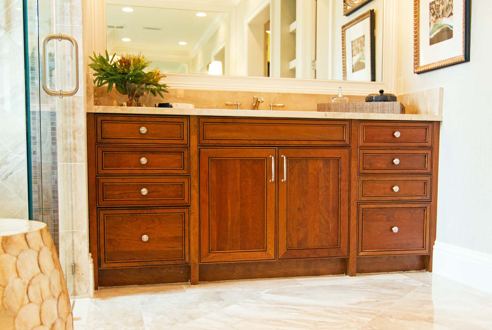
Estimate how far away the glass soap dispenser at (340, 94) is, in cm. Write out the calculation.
Edges: (331, 99), (348, 99)
True span: about 10.1 cm
Span in pixels = 348 - 331 = 17 px
Focal length: about 440 px
Depth = focal length * true span / span in pixels = 440 * 10.1 / 17 = 261.4 cm
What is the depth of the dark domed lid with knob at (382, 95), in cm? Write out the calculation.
Edges: (365, 98), (396, 97)
True span: about 18.7 cm
Span in pixels = sqrt((396 - 365)^2 + (98 - 97)^2) = 31 px
Depth = focal length * true span / span in pixels = 440 * 18.7 / 31 = 265.4 cm
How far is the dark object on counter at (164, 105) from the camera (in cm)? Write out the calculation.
Edges: (155, 106), (172, 106)
True span: about 8.9 cm
Span in pixels = 172 - 155 = 17 px
Depth = focal length * true span / span in pixels = 440 * 8.9 / 17 = 230.4 cm
